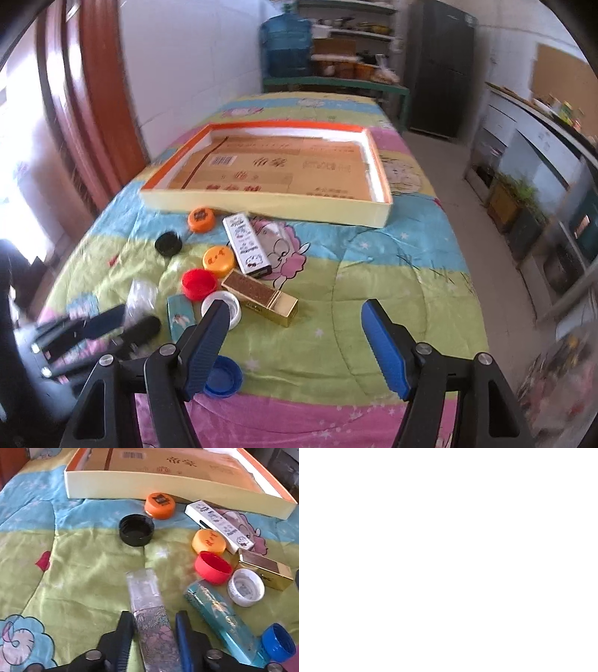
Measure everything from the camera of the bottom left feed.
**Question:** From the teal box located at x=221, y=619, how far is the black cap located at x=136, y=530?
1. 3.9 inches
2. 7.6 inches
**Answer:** 1

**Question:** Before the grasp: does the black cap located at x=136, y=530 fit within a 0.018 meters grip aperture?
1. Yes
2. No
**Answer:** 2

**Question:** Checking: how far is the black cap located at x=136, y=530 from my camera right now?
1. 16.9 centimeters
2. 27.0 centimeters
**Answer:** 1

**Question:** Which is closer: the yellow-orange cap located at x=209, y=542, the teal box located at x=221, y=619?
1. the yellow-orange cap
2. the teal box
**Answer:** 2

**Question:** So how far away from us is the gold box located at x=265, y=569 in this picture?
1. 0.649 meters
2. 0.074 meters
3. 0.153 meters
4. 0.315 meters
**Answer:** 3

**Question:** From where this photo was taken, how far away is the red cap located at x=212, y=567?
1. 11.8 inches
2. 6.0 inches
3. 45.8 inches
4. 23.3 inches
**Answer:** 2

